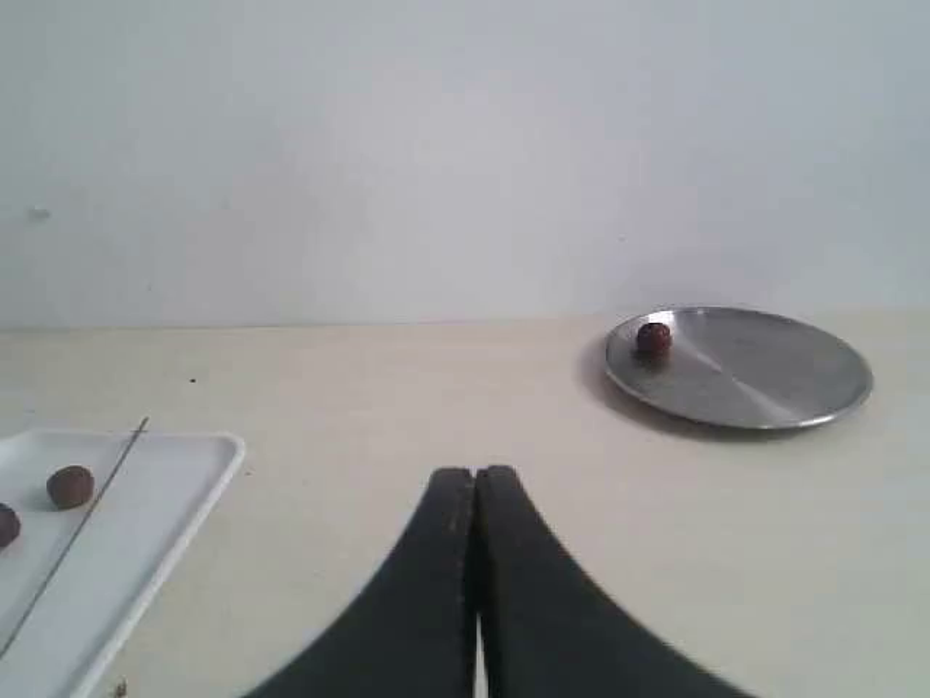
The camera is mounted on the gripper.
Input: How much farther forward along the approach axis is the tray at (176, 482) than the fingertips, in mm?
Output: About 317 mm
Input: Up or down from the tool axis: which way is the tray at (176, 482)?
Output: Down
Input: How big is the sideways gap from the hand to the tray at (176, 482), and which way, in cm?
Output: Left by 19.0 cm
